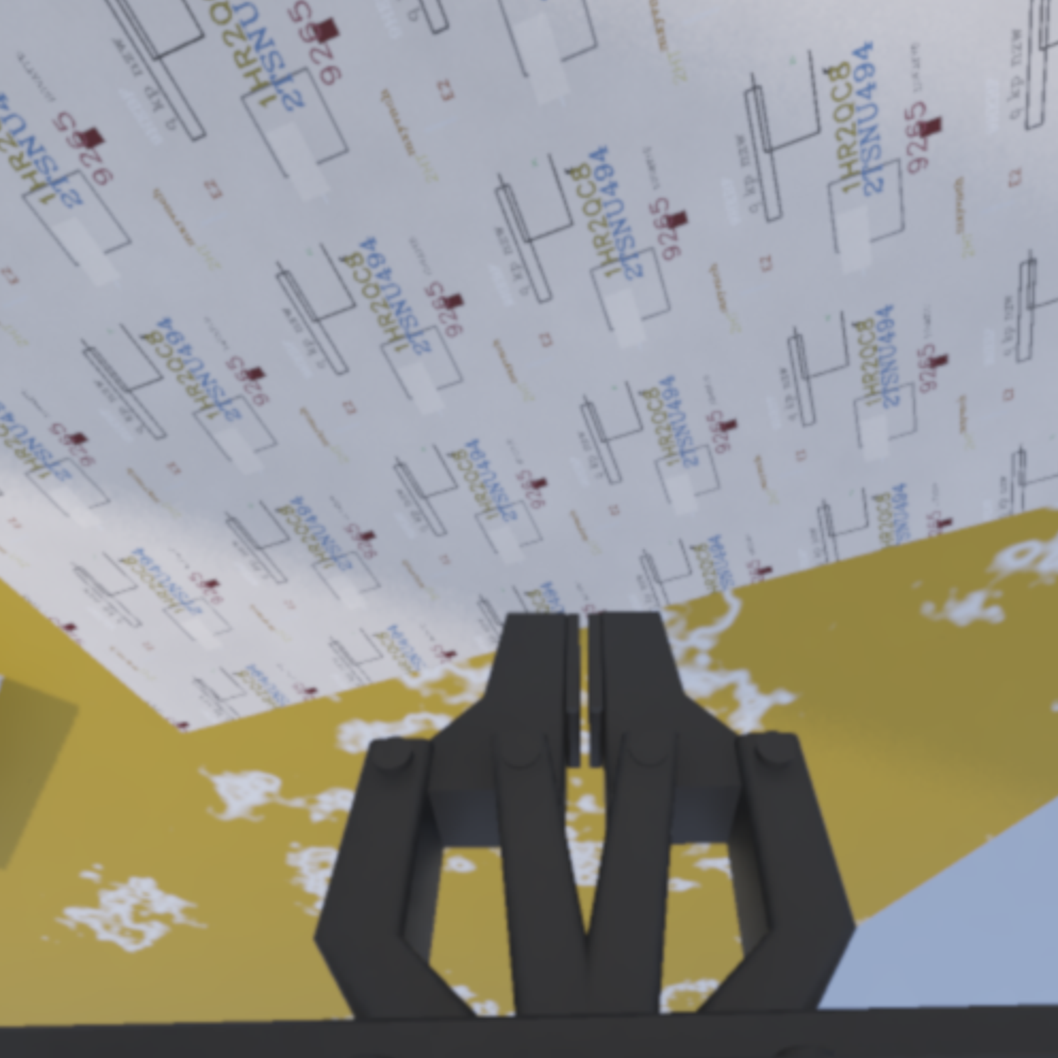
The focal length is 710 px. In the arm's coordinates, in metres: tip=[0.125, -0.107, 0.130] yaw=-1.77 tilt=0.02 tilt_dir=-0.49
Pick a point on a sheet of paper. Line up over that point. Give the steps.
Sheet of paper: at (469, 292)
Going straight down, the gripper lands at: (579, 400)
Gap right in the picture ≈ -0.024 m
Gap up in the picture ≈ 0.026 m
Picture right, in the arm's axes = (cos(yaw), sin(yaw)) = (cos(-1.77), sin(-1.77)) = (-0.198, -0.980)
Picture up, in the arm's axes = (-sin(yaw), cos(yaw)) = (0.980, -0.198)
Move = gap right × picture right + gap up × picture up = -0.024 × (-0.198, -0.980) + 0.026 × (0.980, -0.198) = (0.030, 0.018) m
Target = tip + move = (0.125, -0.107) + (0.030, 0.018) = (0.155, -0.089) m
Length of the move = √(0.030² + 0.018²) = 0.035 m
Lined up before the move (within 0.02 m)? 0.035 ≥ 0.02, so no
